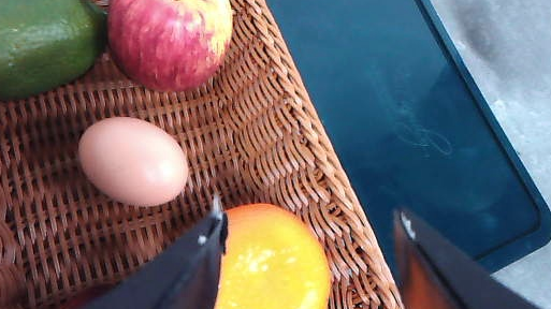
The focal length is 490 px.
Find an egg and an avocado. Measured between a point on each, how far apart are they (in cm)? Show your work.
Egg: pixel (132, 162), depth ≈ 25.1 cm
Avocado: pixel (27, 39), depth ≈ 24.9 cm
Difference across the image ≈ 8.2 cm
Depth difference = 25.1 - 24.9 = 0.2 cm
Straight-line distance = sqrt(difference across the image^2 + depth difference^2) = sqrt(8.2^2 + 0.2^2) = 8.2 cm
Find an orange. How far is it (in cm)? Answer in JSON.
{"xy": [267, 284], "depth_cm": 22.7}
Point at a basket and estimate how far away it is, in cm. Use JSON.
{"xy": [278, 119], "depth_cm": 29.7}
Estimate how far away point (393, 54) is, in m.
0.417
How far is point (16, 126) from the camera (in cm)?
27.8
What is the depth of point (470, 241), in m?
0.357
